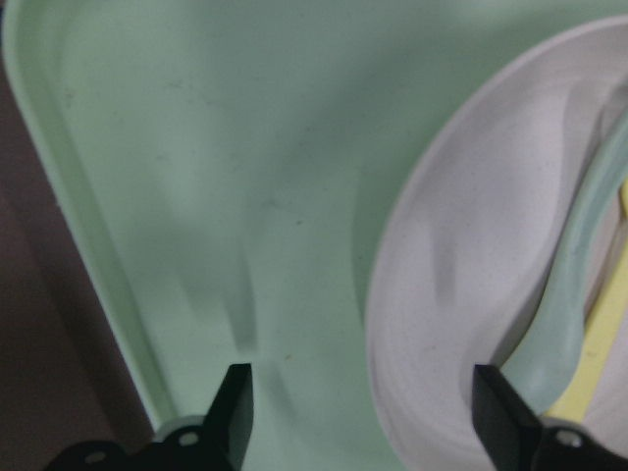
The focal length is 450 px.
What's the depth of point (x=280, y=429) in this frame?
202 mm
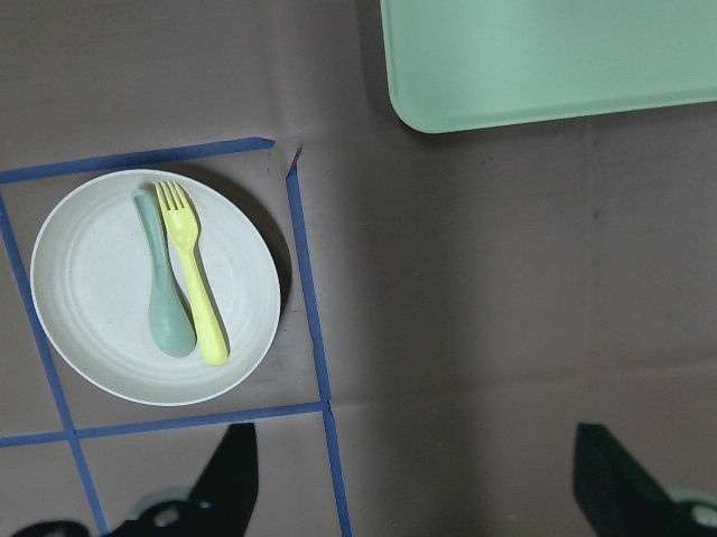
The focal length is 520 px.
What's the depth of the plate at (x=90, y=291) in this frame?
438 mm
